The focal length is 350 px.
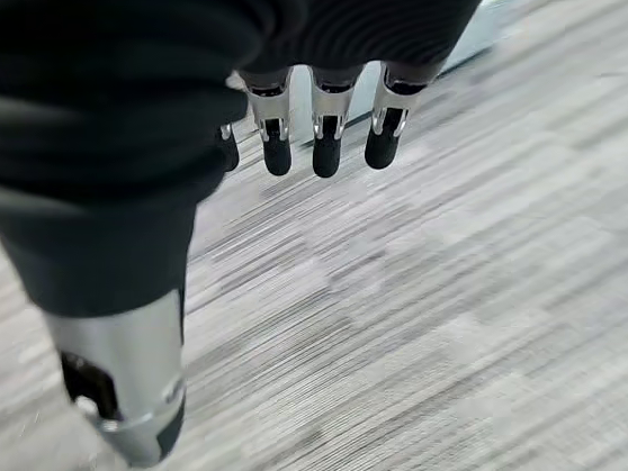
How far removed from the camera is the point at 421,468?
511 mm

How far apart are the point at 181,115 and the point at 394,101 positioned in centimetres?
11.5

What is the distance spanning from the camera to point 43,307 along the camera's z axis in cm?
5.3

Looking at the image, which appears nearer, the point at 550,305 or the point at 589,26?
the point at 550,305

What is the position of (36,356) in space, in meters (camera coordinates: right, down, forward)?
(-0.657, 0.288, 0.795)

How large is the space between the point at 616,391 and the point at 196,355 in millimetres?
685

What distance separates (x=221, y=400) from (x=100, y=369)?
64.9 centimetres

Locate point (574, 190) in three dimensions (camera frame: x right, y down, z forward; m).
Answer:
(0.469, -0.080, 0.673)

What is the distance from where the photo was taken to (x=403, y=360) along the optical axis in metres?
0.591

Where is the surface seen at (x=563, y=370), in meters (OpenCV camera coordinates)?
(0.365, 0.199, 0.532)

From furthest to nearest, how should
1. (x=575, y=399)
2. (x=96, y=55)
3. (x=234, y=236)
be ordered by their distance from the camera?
1. (x=234, y=236)
2. (x=575, y=399)
3. (x=96, y=55)

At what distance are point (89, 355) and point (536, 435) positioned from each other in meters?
0.619

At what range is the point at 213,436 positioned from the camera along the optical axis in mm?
606

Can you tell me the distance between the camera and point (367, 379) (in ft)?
1.936

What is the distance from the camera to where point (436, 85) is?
2.910 ft

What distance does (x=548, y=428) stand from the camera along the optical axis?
0.500m

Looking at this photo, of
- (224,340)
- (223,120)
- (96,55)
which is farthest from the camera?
(224,340)

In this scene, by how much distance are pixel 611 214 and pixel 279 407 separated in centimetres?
66.0

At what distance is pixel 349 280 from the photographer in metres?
0.689

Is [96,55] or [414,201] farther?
[414,201]

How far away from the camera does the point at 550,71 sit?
32.38 inches

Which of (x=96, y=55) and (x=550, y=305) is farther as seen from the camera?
(x=550, y=305)

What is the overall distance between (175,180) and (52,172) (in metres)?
0.018
